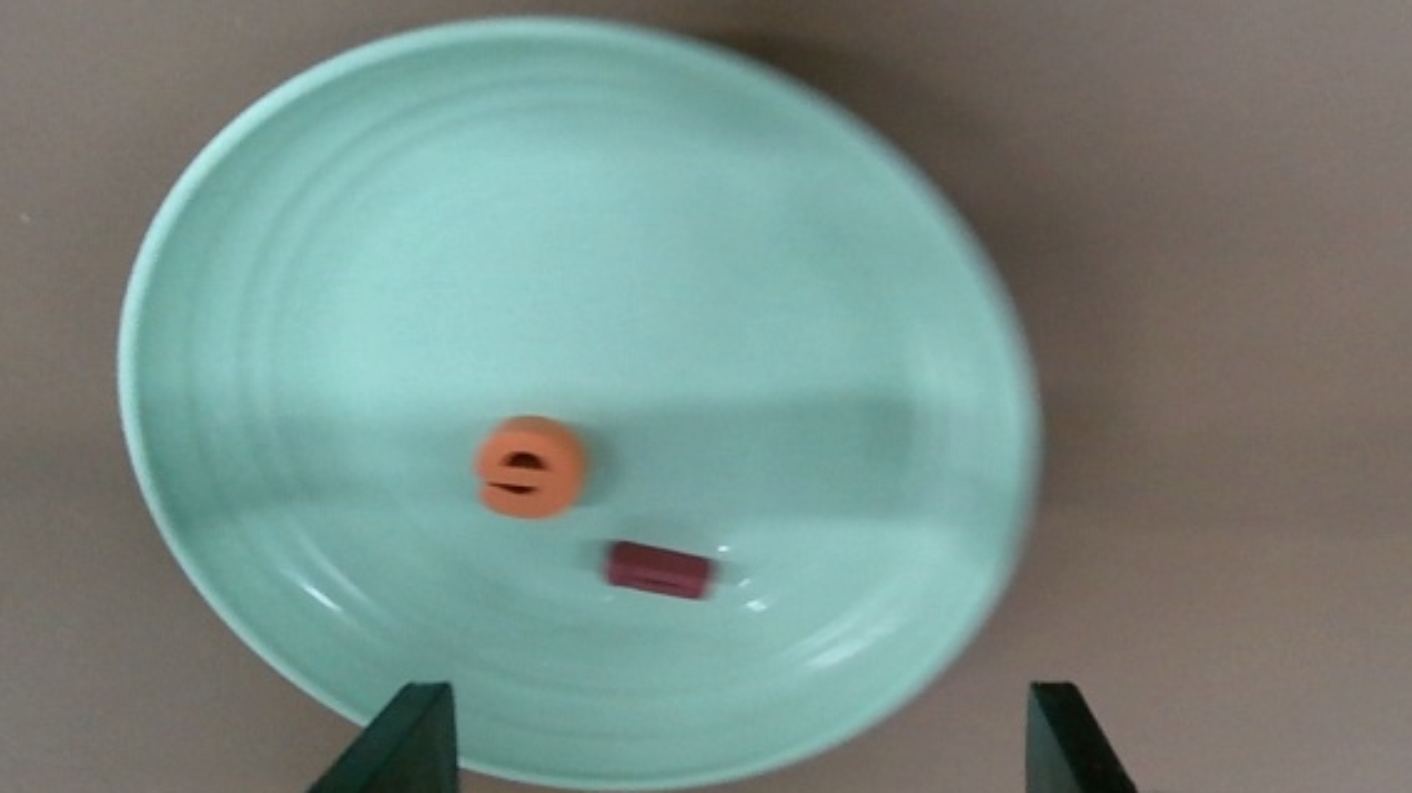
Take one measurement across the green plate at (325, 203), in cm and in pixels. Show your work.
Real span: about 19.5 cm
Opposite edges: (150, 231), (1009, 575)
Span in the image = sqrt((1009 - 150)^2 + (575 - 231)^2) = 925 px
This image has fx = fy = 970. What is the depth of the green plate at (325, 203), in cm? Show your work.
Distance from the camera = focal length * real span / span in the image = 970 * 19.5 / 925 = 20.4 cm
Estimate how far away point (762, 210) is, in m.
0.209
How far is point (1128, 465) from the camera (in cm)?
24.6
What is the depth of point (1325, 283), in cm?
22.5
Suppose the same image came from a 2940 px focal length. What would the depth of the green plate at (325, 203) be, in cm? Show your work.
Distance from the camera = focal length * real span / span in the image = 2940 * 19.5 / 925 = 62.0 cm
